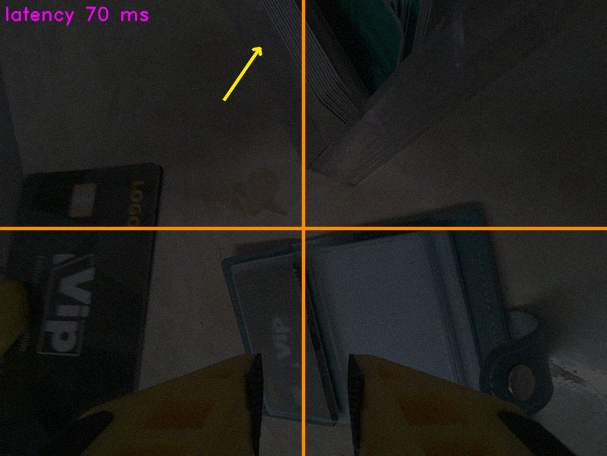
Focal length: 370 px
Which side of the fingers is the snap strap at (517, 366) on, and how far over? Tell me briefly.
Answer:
My estimate is 2.7in right.
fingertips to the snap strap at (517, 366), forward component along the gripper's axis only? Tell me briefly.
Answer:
Approximately 0.7in.
